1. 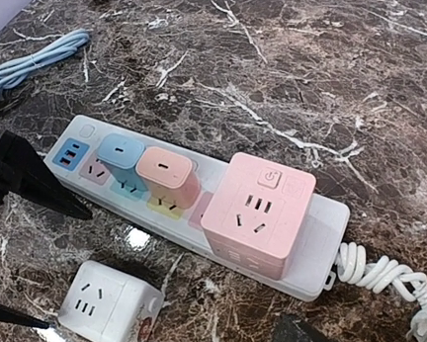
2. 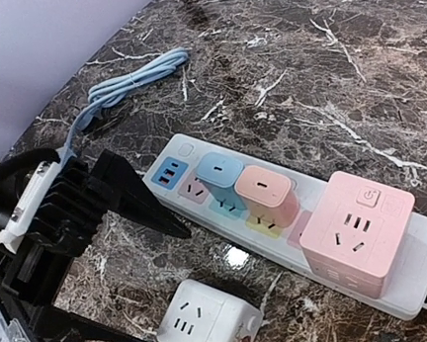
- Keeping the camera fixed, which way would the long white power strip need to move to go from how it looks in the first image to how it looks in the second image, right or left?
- right
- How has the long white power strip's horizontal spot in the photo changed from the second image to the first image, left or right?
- left
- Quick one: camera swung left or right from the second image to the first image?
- right
